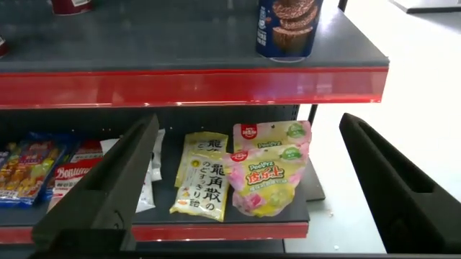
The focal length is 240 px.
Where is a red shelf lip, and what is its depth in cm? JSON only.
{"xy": [287, 85], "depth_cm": 26.2}
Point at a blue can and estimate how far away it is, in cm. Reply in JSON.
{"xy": [289, 16], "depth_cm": 22.9}
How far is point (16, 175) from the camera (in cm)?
63.0
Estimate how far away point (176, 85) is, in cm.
26.1
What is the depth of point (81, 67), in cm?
26.0
